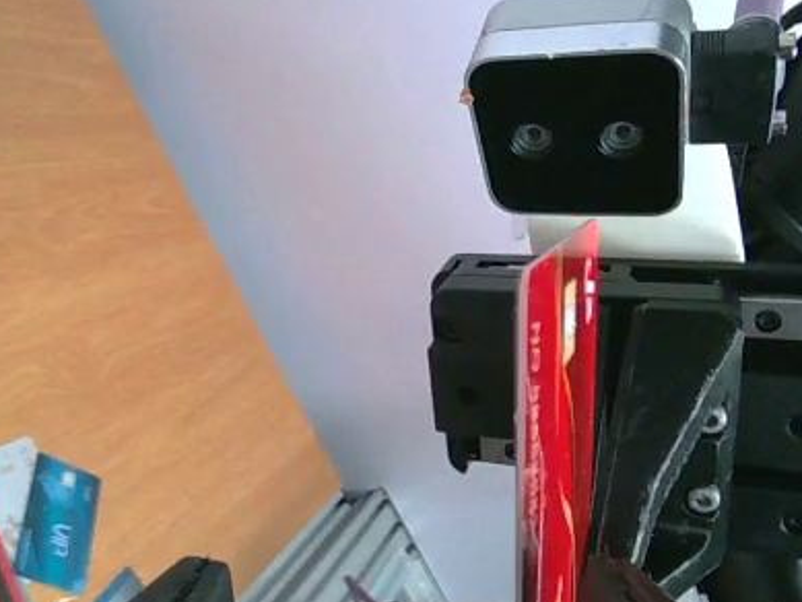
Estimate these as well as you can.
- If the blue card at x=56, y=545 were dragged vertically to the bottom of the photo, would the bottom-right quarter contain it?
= no
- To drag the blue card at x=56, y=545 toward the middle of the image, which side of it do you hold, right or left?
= right
